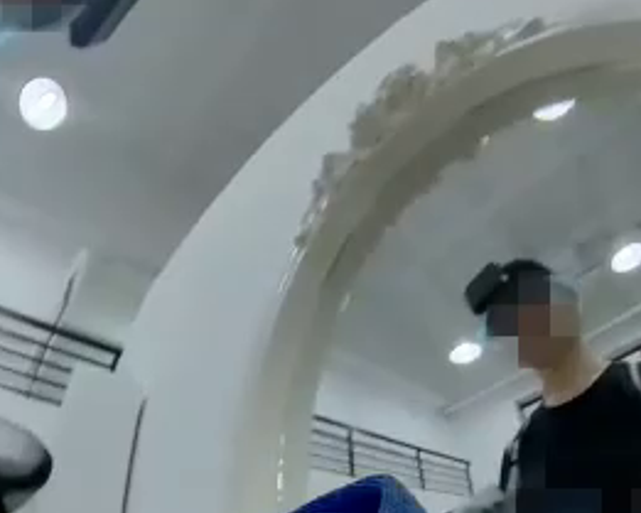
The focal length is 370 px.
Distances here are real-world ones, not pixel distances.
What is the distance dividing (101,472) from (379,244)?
1.09 meters

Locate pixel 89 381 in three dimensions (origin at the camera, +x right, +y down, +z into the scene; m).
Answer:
(-0.771, 0.347, 1.134)

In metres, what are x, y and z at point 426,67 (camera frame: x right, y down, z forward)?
(0.091, -0.187, 0.360)

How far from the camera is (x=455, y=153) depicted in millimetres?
379

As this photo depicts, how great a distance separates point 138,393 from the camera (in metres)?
1.19

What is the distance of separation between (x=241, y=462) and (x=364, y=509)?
0.798 ft

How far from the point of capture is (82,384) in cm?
111.6

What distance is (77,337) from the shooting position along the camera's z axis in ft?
12.28

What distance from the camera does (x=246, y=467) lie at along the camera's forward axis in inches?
11.46

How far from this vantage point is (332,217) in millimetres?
401

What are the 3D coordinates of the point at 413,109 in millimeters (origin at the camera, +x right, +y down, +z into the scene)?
(83, -145, 366)

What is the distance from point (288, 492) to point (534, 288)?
1.882 ft

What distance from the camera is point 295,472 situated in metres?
0.30

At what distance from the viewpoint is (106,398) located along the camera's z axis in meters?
1.13

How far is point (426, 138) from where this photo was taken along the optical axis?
0.38 metres

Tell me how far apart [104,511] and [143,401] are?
0.38 metres
